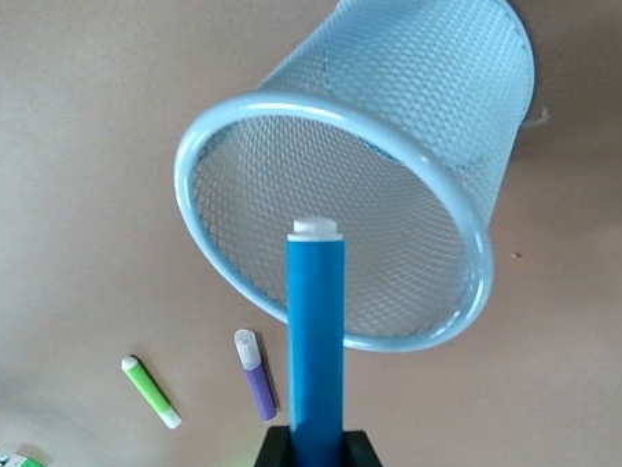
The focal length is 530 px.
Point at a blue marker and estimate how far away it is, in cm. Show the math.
Pixel: (316, 246)
Edges: (290, 405), (342, 405)
Size in the image = 342 - 290 = 52 px
True size ≈ 1.4 cm
Distance from the camera = focal length × true size / size in the image = 530 × 1.4 / 52 = 14.3 cm
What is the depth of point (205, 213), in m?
0.16
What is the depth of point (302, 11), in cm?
20.3
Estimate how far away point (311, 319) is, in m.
0.14
